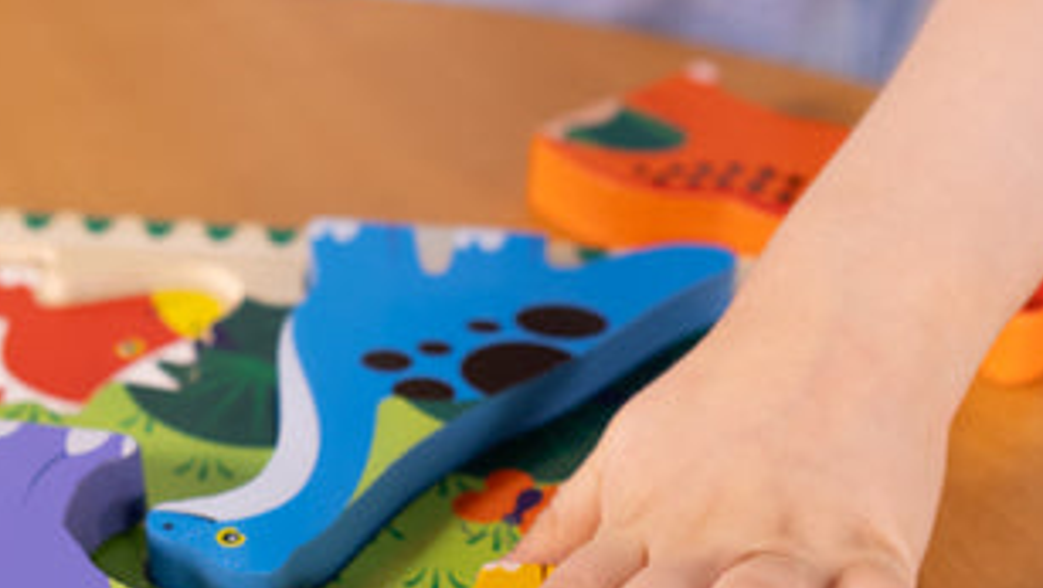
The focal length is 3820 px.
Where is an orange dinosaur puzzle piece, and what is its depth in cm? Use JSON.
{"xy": [728, 192], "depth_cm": 75.9}
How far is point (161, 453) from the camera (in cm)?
68.8
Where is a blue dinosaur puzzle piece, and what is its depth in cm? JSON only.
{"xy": [416, 392], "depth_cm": 68.6}
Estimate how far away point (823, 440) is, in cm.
64.5
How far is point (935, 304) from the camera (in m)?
0.670
